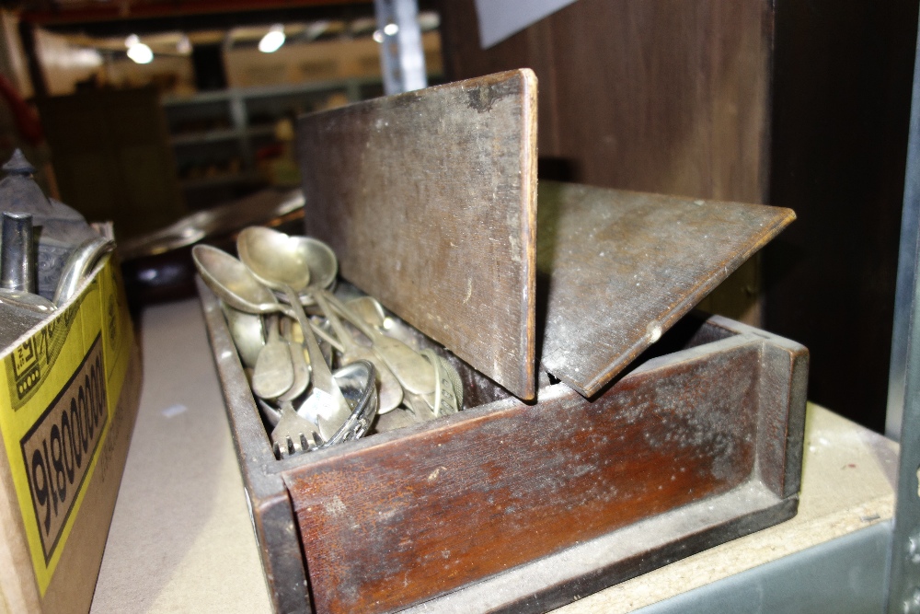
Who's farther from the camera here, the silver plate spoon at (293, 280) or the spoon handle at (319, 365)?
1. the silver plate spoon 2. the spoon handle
1
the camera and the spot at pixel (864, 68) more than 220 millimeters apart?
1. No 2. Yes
2
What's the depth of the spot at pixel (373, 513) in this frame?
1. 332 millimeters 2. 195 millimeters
1
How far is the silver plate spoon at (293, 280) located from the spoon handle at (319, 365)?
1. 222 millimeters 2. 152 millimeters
2
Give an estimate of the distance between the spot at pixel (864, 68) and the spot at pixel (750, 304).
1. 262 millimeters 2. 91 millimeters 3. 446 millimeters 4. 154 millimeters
4
